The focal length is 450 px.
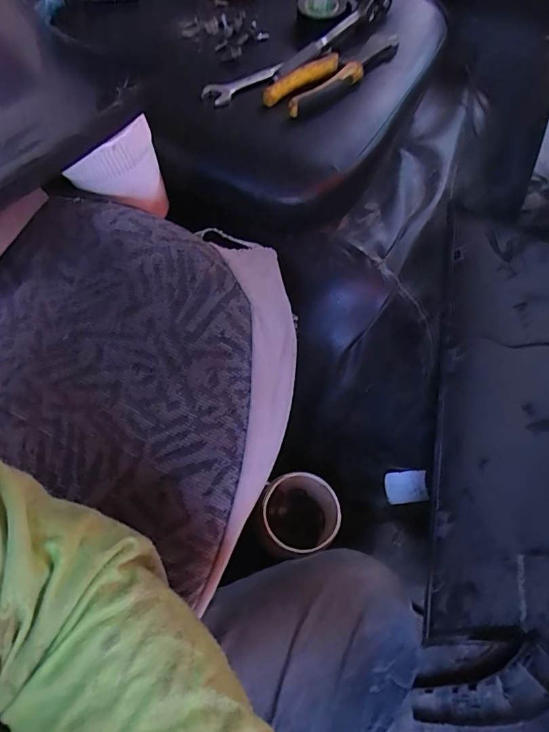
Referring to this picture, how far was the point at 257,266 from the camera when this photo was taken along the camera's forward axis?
378mm

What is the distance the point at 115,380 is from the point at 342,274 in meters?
0.283

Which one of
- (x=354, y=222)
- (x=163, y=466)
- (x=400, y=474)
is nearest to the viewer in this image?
(x=163, y=466)

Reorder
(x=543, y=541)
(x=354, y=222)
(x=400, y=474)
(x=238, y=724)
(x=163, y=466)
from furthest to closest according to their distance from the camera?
(x=400, y=474) → (x=543, y=541) → (x=354, y=222) → (x=163, y=466) → (x=238, y=724)

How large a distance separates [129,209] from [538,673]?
27.88 inches

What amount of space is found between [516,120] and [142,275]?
659 millimetres

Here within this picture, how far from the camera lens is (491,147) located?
66.6 cm

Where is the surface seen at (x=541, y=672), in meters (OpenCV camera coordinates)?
(0.333, 0.381, 0.563)

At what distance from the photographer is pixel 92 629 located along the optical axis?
7.75 inches

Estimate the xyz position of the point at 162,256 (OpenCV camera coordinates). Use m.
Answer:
(-0.088, -0.086, 0.357)

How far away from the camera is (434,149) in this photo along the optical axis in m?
0.577

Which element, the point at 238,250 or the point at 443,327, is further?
the point at 443,327

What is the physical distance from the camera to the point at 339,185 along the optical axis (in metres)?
0.446

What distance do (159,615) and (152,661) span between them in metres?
0.021

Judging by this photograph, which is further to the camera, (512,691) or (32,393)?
(512,691)

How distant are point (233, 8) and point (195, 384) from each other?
19.59 inches

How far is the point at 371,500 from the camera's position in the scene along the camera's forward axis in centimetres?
67.1

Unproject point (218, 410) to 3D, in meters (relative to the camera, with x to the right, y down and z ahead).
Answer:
(-0.040, 0.032, 0.323)

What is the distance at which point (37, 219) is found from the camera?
0.380m

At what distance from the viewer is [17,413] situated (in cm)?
32.4

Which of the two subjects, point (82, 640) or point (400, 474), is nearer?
point (82, 640)

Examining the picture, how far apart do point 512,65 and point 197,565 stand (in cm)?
75.6

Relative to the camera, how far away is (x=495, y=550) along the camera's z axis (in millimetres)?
563
